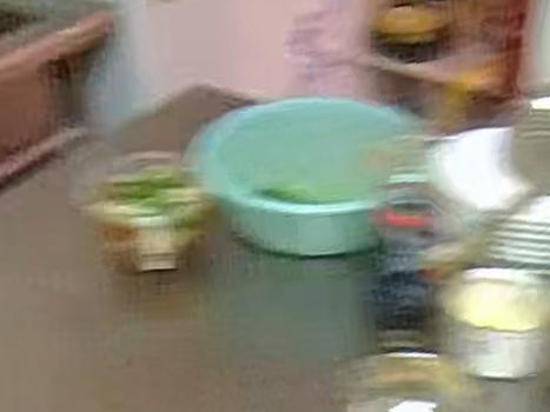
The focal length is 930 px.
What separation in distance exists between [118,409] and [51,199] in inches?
10.55

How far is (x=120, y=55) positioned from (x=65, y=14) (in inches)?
5.11

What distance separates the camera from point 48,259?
45.16 inches

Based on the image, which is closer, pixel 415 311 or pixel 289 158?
pixel 415 311

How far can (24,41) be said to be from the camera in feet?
6.01

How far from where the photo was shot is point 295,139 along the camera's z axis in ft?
3.81

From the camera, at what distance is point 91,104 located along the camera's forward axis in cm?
185.0

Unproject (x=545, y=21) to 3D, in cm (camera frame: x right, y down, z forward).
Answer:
(32.5, -22.1, 111.9)

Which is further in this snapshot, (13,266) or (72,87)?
(72,87)

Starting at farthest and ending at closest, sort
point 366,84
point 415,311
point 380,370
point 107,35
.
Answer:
1. point 366,84
2. point 107,35
3. point 415,311
4. point 380,370

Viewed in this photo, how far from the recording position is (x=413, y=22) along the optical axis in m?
2.37

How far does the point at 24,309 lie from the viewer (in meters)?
1.14

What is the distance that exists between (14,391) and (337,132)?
51.0cm

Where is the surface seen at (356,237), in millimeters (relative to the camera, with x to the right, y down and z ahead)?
(94, 36, 1071)

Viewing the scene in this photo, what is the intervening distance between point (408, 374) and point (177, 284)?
1.244 feet

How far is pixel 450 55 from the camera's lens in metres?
2.41

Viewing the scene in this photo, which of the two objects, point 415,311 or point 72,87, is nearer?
point 415,311

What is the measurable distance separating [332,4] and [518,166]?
135.0 centimetres

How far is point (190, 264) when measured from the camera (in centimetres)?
107.2

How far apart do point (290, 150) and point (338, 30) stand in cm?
124.9

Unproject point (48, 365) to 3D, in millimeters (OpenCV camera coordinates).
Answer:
(-277, 196, 1140)

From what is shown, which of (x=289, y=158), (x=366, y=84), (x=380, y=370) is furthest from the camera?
(x=366, y=84)

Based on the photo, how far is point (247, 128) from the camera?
1.13 meters
